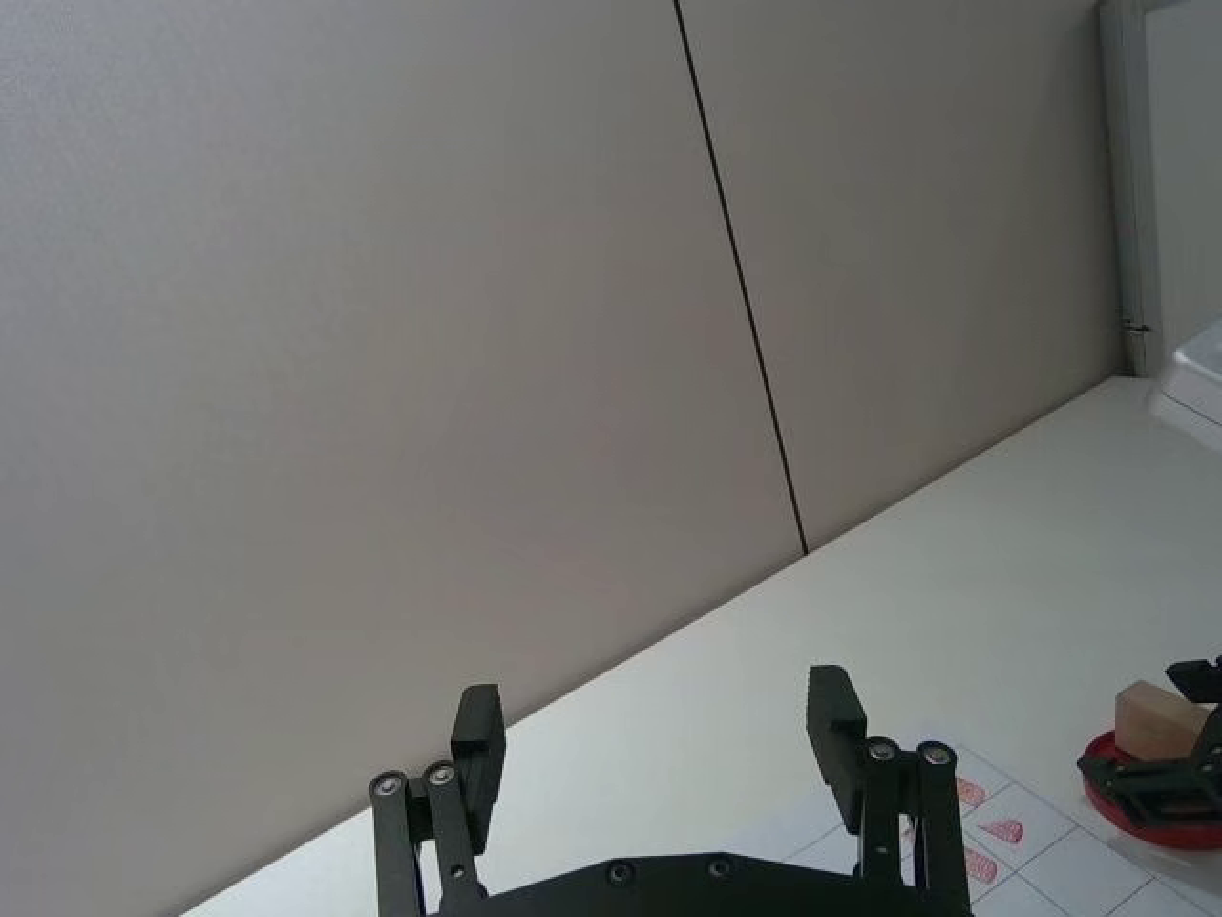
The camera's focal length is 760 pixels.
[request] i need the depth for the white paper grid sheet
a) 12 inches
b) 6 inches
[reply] a)
